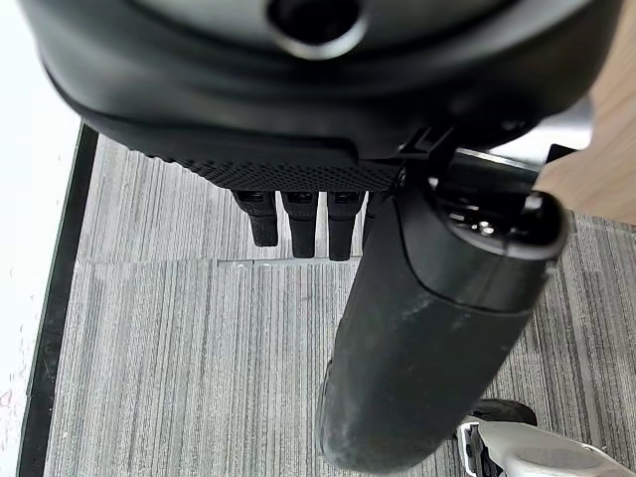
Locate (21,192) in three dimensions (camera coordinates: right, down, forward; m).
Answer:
(-0.567, -0.105, 0.537)

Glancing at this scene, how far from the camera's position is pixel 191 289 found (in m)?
0.57

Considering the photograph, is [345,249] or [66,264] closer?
[345,249]

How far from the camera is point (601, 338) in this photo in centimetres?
49.1

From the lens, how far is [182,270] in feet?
1.92

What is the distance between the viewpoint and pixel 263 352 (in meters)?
0.53

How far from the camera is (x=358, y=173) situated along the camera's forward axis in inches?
2.82

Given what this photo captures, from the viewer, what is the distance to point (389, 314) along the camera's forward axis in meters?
0.06

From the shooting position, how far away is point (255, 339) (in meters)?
0.54

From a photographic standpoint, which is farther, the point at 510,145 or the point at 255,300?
the point at 255,300

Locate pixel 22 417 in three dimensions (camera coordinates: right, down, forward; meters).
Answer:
(-0.550, 0.297, 0.515)

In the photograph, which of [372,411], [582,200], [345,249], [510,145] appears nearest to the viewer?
[510,145]

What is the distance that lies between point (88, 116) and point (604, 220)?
69.4 centimetres

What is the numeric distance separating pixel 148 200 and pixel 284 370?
17.64 inches

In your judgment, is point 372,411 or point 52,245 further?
point 52,245

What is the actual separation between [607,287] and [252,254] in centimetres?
63.0

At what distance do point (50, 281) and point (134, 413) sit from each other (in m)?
0.30

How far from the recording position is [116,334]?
22.36 inches

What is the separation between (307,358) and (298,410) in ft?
0.28

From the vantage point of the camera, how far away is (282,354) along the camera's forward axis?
52.9cm

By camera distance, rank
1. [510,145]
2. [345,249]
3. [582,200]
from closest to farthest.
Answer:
[510,145] < [345,249] < [582,200]

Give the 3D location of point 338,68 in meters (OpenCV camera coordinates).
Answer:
(0.001, -0.027, 0.044)

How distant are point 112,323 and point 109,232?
18.8cm
